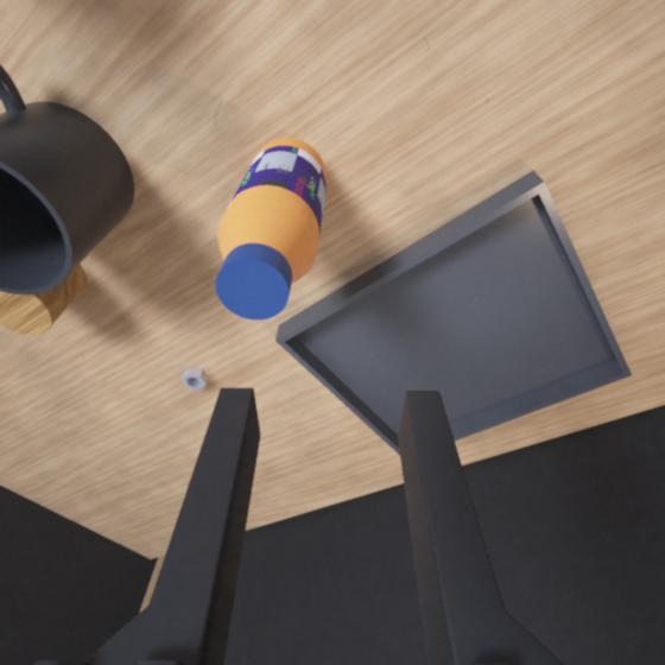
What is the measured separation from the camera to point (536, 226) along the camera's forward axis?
283 mm

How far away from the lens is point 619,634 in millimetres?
422

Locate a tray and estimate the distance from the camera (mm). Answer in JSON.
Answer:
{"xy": [464, 322], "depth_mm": 337}

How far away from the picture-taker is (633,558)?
456 mm

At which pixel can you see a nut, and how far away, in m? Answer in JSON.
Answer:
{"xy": [191, 380], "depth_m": 0.392}

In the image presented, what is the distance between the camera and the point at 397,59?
0.23 metres

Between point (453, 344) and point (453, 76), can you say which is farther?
point (453, 344)

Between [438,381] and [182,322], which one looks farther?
[438,381]

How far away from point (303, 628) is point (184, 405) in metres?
0.41

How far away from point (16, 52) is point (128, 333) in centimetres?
20.1

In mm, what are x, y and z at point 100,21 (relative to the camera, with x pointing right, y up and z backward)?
(-122, 163, -224)

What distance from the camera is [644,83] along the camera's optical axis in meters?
0.23

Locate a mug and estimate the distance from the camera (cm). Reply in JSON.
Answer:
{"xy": [65, 184], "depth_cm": 21.6}

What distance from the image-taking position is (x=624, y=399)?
390 mm

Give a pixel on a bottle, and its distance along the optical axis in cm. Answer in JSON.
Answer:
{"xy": [271, 229], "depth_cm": 18.1}

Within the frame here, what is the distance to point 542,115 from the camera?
0.24 meters

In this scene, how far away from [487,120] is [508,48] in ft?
0.12

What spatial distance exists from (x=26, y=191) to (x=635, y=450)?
2.187ft

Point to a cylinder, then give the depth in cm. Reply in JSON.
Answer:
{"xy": [40, 305], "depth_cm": 28.3}

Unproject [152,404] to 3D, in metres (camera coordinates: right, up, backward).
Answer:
(-0.178, -0.071, -0.422)

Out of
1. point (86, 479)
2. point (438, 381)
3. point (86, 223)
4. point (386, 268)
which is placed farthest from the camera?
point (86, 479)

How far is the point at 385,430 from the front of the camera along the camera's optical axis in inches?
16.25
